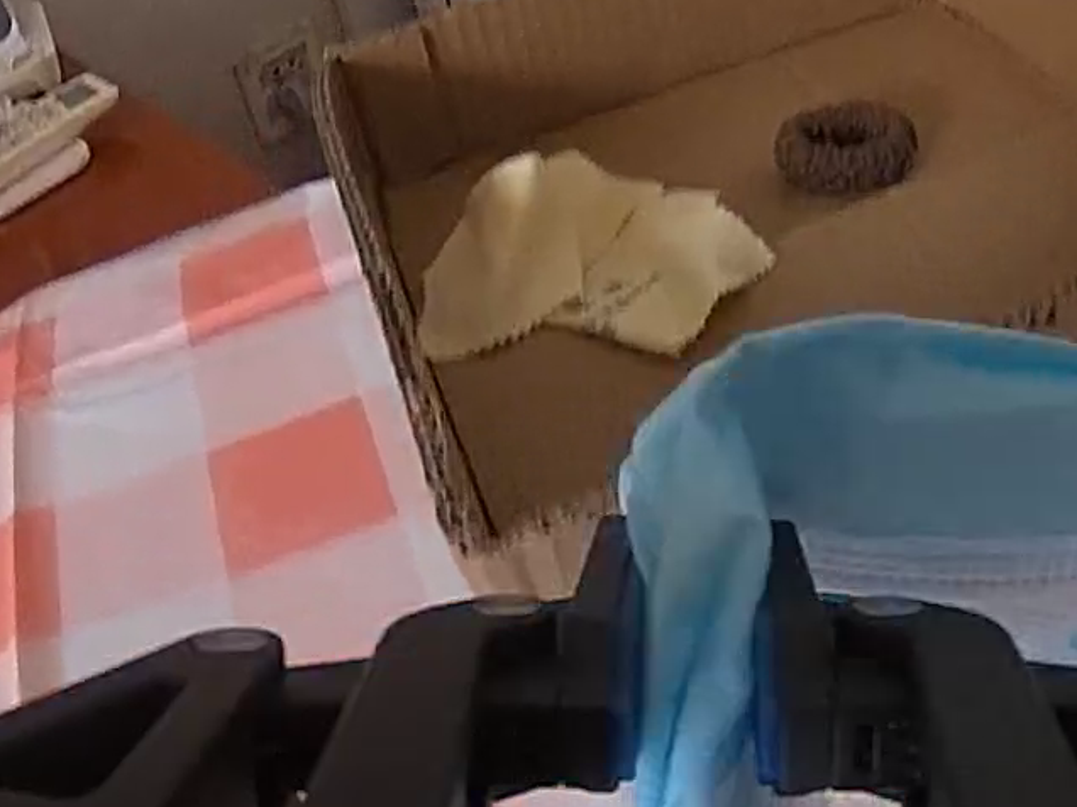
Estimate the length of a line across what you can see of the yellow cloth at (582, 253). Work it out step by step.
Physical span ≈ 10.8 cm
Edge pixels: (435, 257), (767, 250)
Span in pixels = √((767 − 435)² + (257 − 250)²) = 332 px
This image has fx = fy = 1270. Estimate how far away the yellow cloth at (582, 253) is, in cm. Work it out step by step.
Depth = focal length × physical span ÷ span in pixels = 1270 × 10.8 ÷ 332 = 41.3 cm
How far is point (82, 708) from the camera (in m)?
0.076
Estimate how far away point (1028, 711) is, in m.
0.081
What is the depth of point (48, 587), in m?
0.339
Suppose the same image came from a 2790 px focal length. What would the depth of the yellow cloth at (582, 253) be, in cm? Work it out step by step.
Depth = focal length × physical span ÷ span in pixels = 2790 × 10.8 ÷ 332 = 90.8 cm
